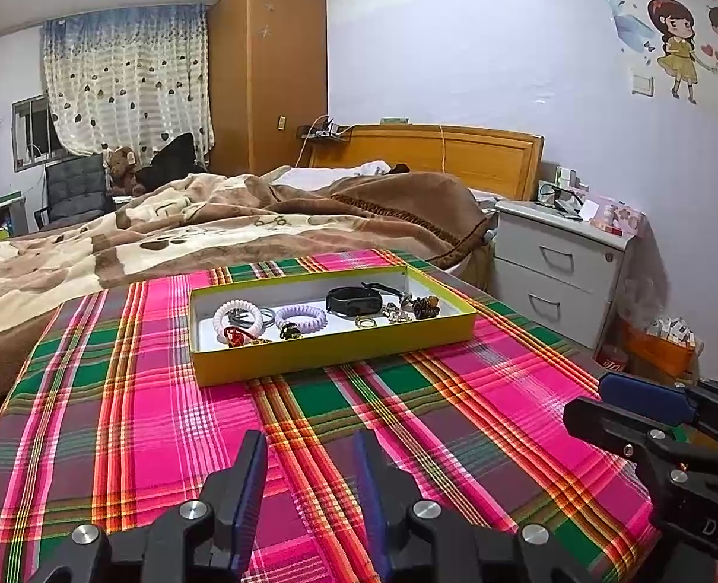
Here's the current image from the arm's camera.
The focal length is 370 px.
1. Is the separation between the spot at [399, 100] and the camera under 160 inches?
Yes
2. closer to camera: the spot at [442, 494] or the spot at [539, 371]?
The spot at [442, 494]
3. What's the straight distance from the spot at [442, 494] over to the spot at [399, 100]?
About 77.2 inches
4. Could you figure out which of the spot at [533, 509] and the spot at [120, 357] is farther away?
The spot at [120, 357]
5. which one is more distant the spot at [287, 519] or the spot at [378, 60]
The spot at [378, 60]
